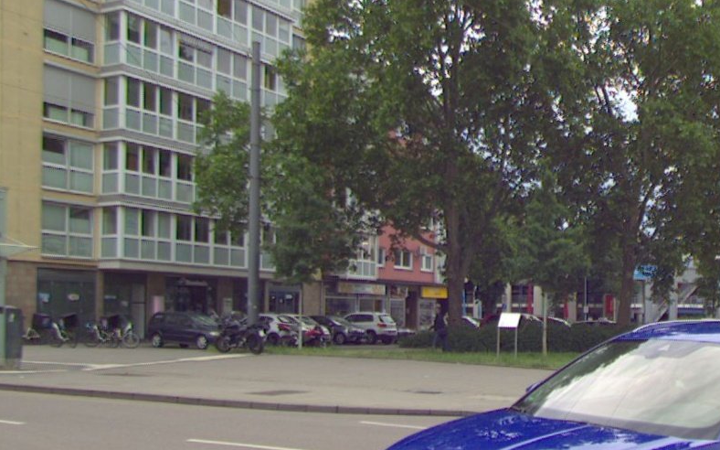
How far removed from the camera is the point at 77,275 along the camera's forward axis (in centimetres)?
4105

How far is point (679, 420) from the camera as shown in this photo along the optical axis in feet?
13.0

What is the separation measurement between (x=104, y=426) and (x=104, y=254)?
30458 mm

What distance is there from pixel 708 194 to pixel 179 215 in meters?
25.2

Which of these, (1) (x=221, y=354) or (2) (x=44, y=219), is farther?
(2) (x=44, y=219)

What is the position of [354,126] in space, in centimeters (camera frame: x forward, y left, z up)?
(3973, 6, 398)

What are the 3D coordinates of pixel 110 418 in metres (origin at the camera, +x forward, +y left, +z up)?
(13.19, 3.44, -2.63)

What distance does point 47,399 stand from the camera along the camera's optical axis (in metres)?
16.0

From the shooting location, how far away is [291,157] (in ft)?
127

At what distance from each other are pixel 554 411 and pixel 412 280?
188 feet

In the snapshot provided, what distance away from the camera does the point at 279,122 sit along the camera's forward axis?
4210 cm

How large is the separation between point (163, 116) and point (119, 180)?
3925 millimetres

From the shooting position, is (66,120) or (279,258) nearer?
(279,258)

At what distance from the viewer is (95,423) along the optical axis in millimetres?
12387

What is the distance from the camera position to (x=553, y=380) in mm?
5113

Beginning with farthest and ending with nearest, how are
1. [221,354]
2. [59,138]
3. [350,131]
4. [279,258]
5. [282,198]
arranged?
[59,138] > [350,131] > [282,198] > [279,258] > [221,354]

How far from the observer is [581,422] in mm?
4180

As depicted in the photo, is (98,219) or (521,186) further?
(98,219)

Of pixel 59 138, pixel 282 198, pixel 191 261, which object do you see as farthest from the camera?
pixel 191 261

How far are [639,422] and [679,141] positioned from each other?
97.0 ft

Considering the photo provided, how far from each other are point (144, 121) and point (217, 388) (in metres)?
26.7

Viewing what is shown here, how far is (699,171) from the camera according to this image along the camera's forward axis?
36343 millimetres

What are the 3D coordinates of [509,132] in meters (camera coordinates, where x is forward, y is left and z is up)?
(41.55, -6.90, 4.08)
